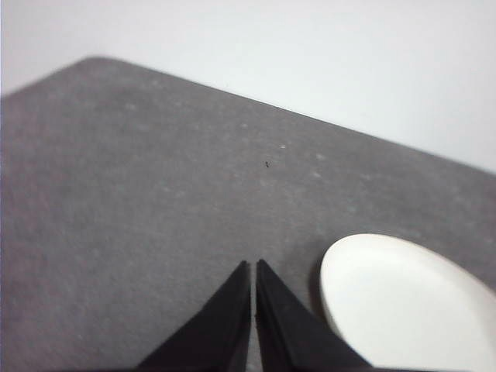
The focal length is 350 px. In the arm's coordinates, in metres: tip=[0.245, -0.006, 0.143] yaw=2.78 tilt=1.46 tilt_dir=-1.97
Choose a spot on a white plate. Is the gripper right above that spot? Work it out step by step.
White plate: at (403, 306)
Spot straight below the gripper: below the picture
Gap right in the picture ≈ 0.180 m
Gap up in the picture ≈ 0.143 m
Picture right, in the arm's axes = (cos(yaw), sin(yaw)) = (cos(2.78), sin(2.78)) = (-0.935, 0.354)
Picture up, in the arm's axes = (-sin(yaw), cos(yaw)) = (-0.354, -0.935)
Move = gap right · picture right + gap up · picture up = 0.180 · (-0.935, 0.354) + 0.143 · (-0.354, -0.935) = (-0.219, -0.070) m
Goal = tip + move = (0.245, -0.006) + (-0.219, -0.070) = (0.026, -0.076) m
Distance to move = √((-0.219)² + (-0.070)²) = 0.230 m
Lined up (within 0.02 m)? 0.230 ≥ 0.02, so no
